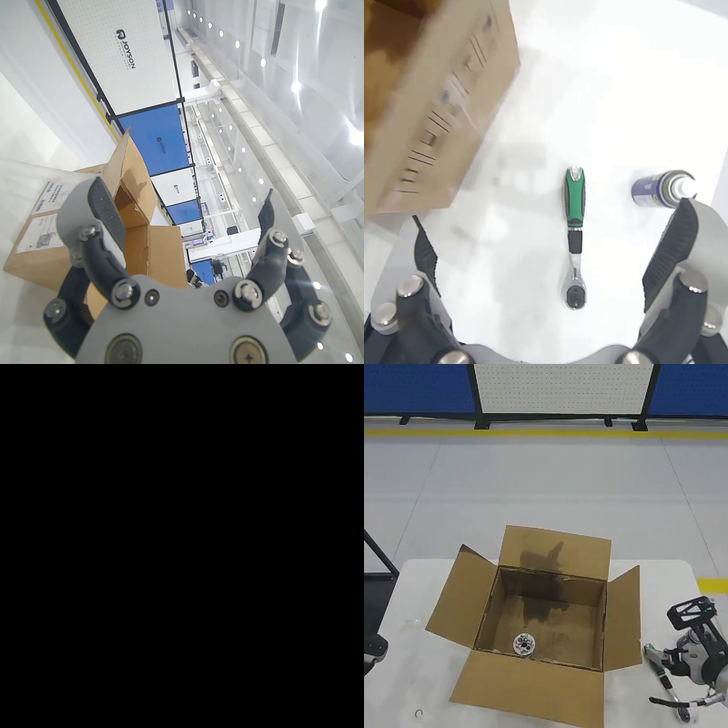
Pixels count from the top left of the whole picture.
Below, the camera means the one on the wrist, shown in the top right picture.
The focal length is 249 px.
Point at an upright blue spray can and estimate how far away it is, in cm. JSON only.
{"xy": [659, 189], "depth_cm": 28.1}
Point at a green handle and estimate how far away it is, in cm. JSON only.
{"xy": [575, 198], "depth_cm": 34.1}
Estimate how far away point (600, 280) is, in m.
0.362
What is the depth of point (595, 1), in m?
0.373
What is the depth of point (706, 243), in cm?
8.2
